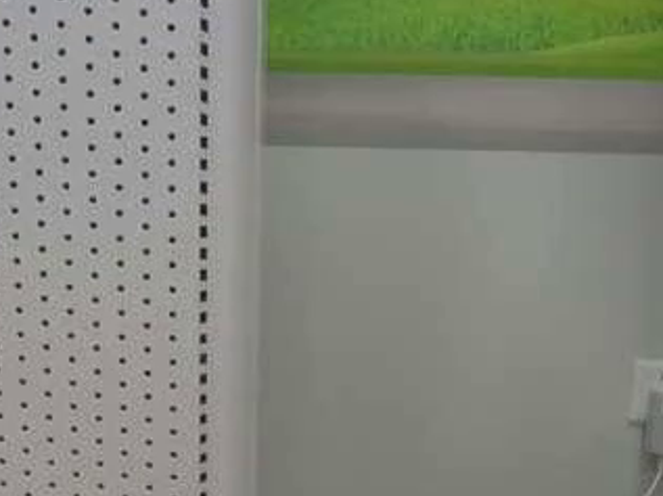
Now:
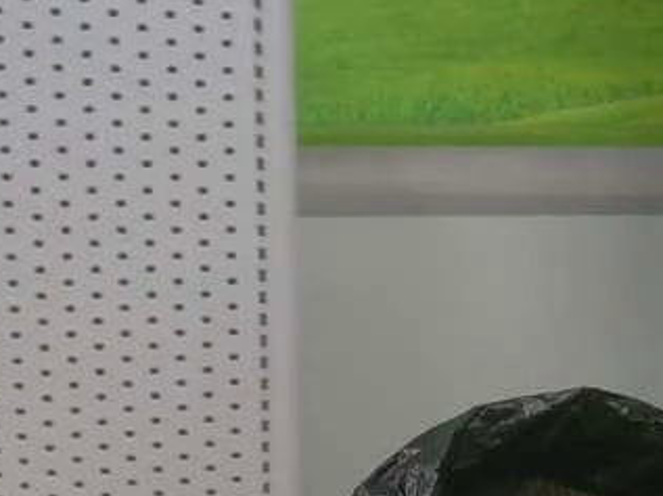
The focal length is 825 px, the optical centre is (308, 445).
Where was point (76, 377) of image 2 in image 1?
[21, 303]
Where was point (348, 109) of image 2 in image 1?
[370, 34]
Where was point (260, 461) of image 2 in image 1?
[196, 393]
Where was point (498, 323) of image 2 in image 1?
[515, 264]
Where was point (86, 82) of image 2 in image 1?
[33, 10]
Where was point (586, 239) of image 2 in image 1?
[615, 179]
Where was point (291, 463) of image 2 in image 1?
[229, 397]
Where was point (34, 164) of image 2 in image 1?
out of view
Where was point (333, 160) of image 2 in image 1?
[352, 87]
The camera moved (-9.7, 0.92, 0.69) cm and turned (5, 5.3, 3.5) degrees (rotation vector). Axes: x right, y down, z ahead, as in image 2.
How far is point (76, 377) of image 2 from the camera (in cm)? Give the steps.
Same point in image 1: (21, 303)
Lens distortion: small
With the camera's turn undone = (21, 303) rotated by (-5, -5.3, -3.5) degrees = (-70, 393)
Parallax in x = -70 - 76 = -146 px
Pixels from centre = -70 - 308 = -378 px
Depth = (focal length · move right - pixels from centre · move ahead) / parallax = (825 · (-9.7) - (-378) · 0.69) / (-146) = (-8002.5 - (-260.82)) / (-146) = -7741.68 / (-146) = 53.0 cm
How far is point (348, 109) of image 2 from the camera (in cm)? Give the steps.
Same point in image 1: (370, 34)
Lens distortion: small
With the camera's turn undone = (370, 34) rotated by (-5, -5.3, -3.5) degrees = (271, 120)
Parallax in x = 271 - 348 = -77 px
Pixels from centre = 271 - 308 = -37 px
Depth = (focal length · move right - pixels from centre · move ahead) / parallax = (825 · (-9.7) - (-37) · 0.69) / (-77) = (-8002.5 - (-25.53)) / (-77) = -7976.97 / (-77) = 103.6 cm
